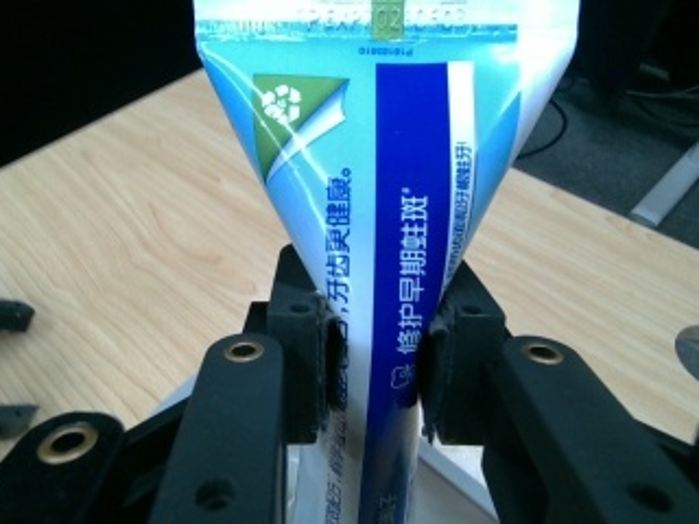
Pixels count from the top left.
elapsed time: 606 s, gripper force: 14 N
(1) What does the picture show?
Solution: A black robotic gripper is squeezing a blue and white tube with Chinese writing above a light wooden table.
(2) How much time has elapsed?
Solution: 606 s
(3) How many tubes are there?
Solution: There is one tube.
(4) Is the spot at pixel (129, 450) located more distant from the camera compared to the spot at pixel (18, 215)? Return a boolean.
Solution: false
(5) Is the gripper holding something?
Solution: Yes, it is.
